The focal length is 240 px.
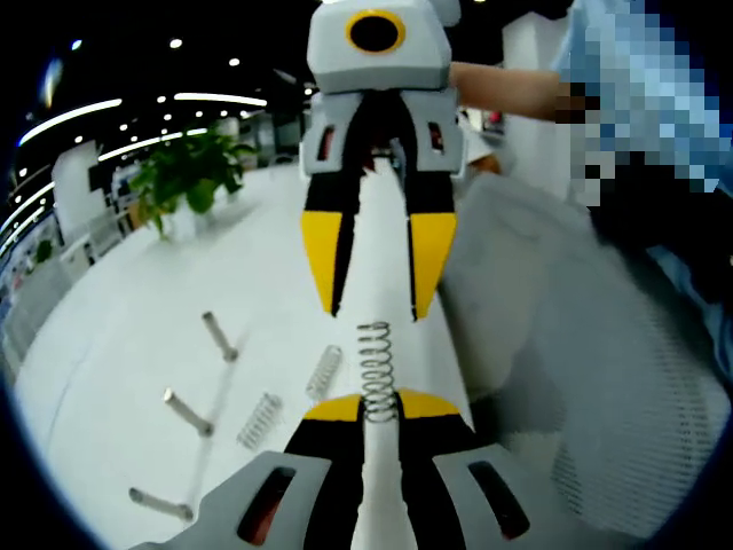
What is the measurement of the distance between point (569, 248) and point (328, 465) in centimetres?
23.1

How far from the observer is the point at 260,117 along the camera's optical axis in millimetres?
3981

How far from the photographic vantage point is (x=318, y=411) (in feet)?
0.271

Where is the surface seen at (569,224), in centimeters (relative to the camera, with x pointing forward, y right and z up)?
(16.6, 18.0, 5.2)

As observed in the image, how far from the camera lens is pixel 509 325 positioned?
198mm

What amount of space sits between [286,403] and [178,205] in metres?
0.564

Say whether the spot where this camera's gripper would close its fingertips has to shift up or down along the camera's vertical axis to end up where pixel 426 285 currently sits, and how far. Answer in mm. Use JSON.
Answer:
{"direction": "up", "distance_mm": 56}

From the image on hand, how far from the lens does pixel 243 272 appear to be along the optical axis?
346 millimetres

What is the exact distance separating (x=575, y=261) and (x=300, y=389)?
0.261m

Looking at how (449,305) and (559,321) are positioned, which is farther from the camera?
(449,305)

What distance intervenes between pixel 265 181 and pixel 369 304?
105.5 cm

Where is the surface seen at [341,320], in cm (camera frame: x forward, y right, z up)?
(25.7, -3.4, -4.2)

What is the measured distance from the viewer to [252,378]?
19.2 cm

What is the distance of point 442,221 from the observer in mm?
100

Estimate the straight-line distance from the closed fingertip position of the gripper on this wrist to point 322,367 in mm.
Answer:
92

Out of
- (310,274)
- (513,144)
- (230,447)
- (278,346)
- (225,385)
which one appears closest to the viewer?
(230,447)

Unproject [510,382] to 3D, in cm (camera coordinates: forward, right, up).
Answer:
(17.5, 11.8, -8.8)

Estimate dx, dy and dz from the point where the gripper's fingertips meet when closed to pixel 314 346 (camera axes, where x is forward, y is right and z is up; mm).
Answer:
(111, -61, -5)

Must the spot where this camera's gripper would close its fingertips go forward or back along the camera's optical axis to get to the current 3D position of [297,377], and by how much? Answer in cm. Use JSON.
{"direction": "forward", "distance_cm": 8.1}

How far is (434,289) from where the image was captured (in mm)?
102

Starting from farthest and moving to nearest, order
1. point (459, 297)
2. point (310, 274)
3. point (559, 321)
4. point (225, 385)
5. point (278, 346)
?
point (310, 274), point (459, 297), point (278, 346), point (225, 385), point (559, 321)

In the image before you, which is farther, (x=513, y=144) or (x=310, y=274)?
(x=513, y=144)

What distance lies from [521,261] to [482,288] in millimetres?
52

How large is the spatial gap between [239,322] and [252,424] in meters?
0.135

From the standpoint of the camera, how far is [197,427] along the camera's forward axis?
0.129 metres

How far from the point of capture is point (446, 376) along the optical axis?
0.635 feet

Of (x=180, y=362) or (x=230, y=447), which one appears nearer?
(x=230, y=447)
